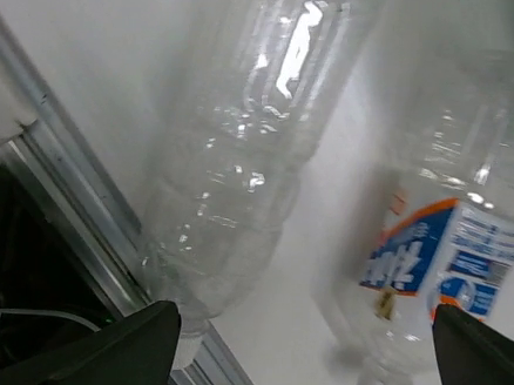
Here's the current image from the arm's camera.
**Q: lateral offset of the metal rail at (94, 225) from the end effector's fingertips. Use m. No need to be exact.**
Just about 0.11 meters to the left.

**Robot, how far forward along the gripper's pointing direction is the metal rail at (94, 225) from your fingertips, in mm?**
Estimated 84 millimeters.

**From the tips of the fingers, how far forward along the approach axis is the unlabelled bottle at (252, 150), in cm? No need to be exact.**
9 centimeters ahead.

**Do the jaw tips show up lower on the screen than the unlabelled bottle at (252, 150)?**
Yes.

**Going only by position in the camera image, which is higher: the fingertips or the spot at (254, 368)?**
In the camera image, the fingertips appear higher than the spot at (254, 368).

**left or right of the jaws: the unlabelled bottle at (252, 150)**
Left, I think.

